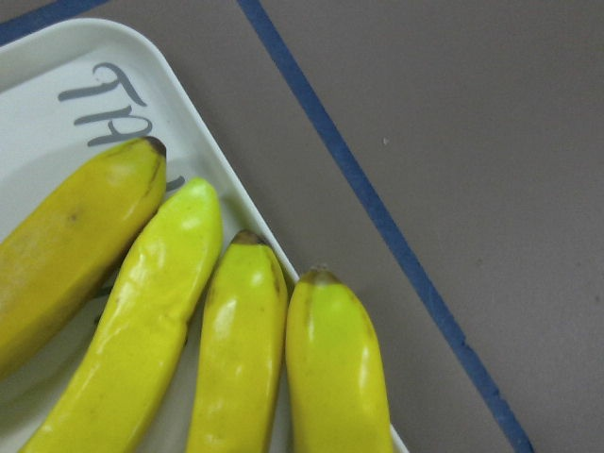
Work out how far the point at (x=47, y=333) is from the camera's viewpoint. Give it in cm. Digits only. 16.3
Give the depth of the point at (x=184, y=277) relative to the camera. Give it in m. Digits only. 0.168
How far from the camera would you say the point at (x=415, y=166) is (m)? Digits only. 0.223
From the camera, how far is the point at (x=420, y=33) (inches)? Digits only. 9.1
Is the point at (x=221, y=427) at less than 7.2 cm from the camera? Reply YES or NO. NO.
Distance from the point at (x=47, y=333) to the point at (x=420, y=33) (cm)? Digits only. 22.3
